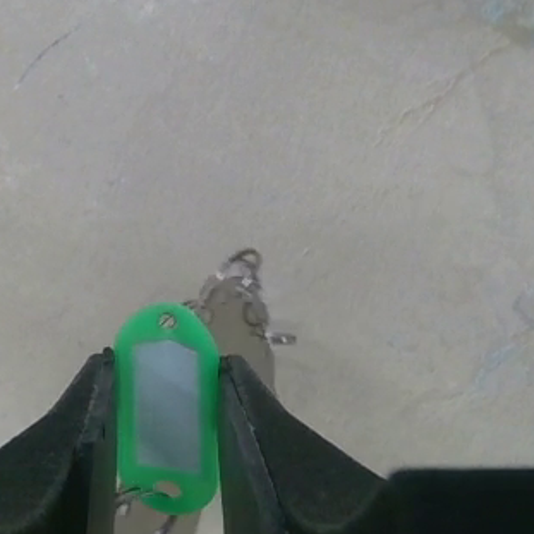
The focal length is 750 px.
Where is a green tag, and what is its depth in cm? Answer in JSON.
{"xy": [169, 358], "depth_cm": 14.0}
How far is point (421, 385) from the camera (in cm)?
26.8
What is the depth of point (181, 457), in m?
0.14
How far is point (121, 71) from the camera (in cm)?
29.0
